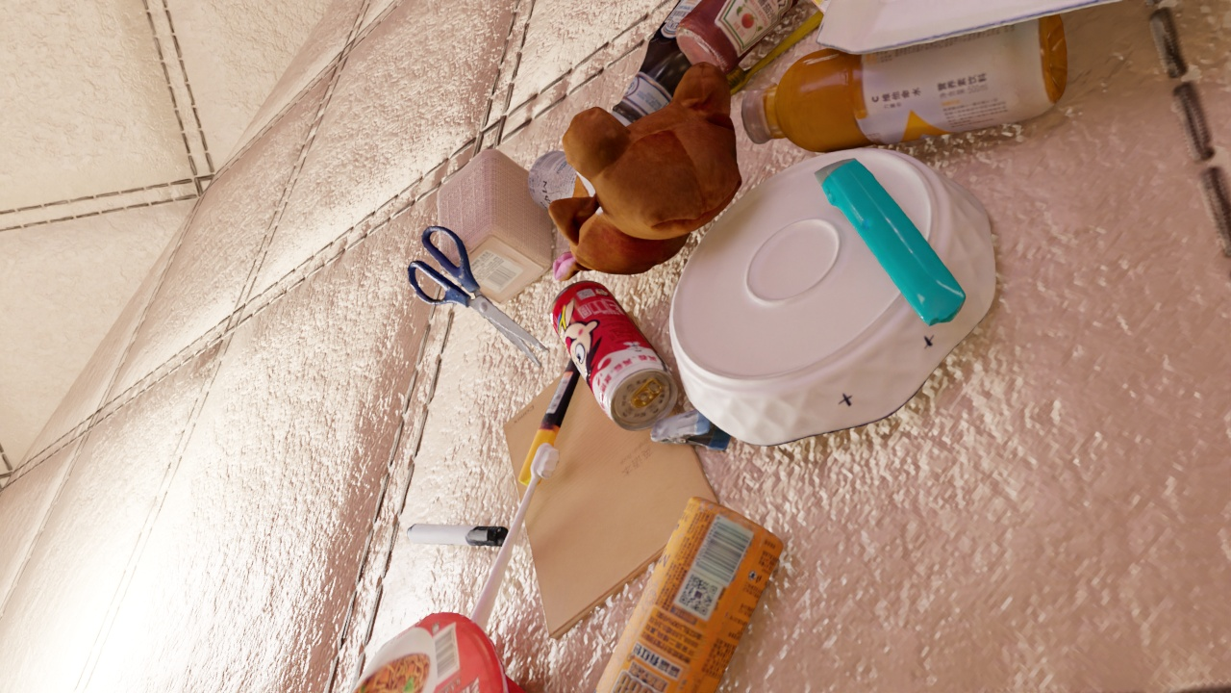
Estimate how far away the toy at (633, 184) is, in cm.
62.7
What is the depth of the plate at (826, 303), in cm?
52.9
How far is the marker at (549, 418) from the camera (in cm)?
68.0
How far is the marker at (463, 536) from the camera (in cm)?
71.7
